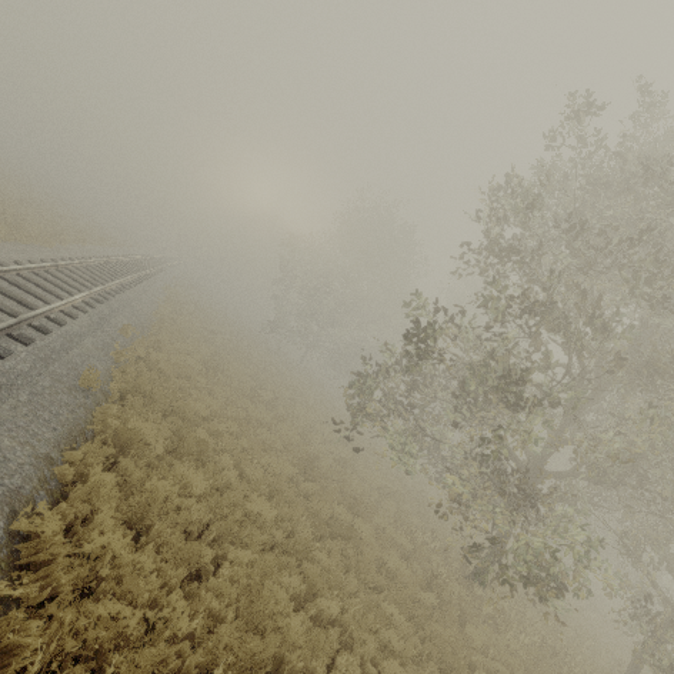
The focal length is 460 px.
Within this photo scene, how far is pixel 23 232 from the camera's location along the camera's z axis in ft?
65.2

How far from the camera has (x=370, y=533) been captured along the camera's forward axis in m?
11.8

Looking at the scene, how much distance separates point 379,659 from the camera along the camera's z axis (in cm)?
775

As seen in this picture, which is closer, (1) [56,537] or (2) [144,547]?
(1) [56,537]

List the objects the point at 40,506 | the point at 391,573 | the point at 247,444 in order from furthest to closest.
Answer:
the point at 247,444 > the point at 391,573 > the point at 40,506

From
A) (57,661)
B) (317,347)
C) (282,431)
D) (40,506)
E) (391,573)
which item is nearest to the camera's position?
(57,661)

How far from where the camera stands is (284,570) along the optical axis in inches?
332

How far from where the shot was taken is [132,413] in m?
10.7

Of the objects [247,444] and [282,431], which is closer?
[247,444]

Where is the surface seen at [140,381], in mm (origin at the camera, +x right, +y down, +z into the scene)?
(-4854, 1126, 11714)

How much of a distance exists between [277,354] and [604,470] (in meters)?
30.5

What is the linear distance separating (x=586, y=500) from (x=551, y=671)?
17.7 ft

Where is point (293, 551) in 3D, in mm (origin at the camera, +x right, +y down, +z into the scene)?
(-830, 4226, 9044)

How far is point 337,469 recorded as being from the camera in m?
16.2

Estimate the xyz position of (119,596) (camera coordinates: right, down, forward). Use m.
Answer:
(-2.63, 3.16, 5.74)

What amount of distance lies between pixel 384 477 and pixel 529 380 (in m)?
12.4

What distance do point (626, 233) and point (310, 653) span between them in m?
10.3

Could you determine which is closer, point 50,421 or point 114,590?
point 114,590

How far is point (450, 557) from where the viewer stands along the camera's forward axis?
1455 centimetres

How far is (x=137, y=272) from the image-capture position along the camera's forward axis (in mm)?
30013

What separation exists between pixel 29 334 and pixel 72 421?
3009 millimetres

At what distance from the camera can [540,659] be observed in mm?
11648

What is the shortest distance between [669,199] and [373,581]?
37.8 feet
